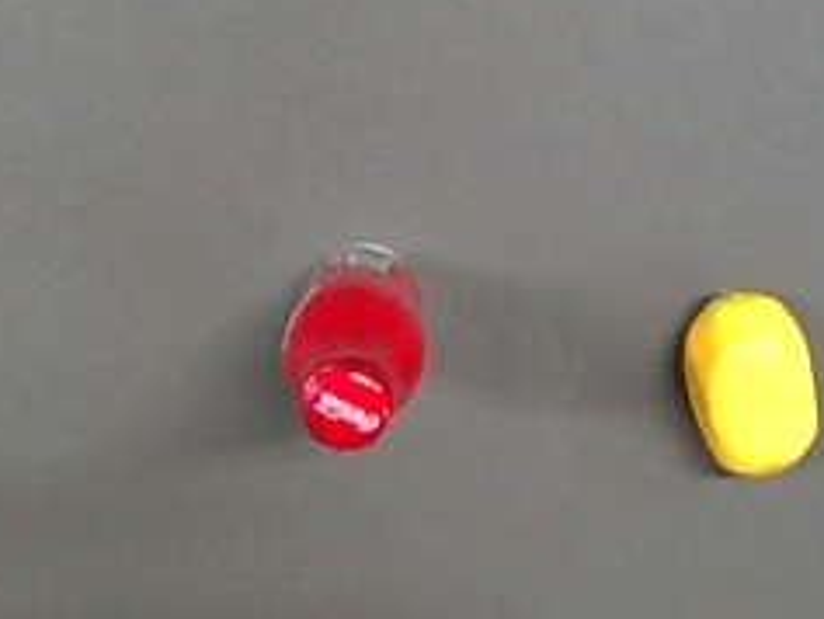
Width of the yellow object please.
Looks like 51 millimeters.
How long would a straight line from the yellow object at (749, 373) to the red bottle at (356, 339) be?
Somewhere around 195 millimeters.
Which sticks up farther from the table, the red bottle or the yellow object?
The red bottle is taller.
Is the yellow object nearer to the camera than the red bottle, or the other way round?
I'd say the red bottle.
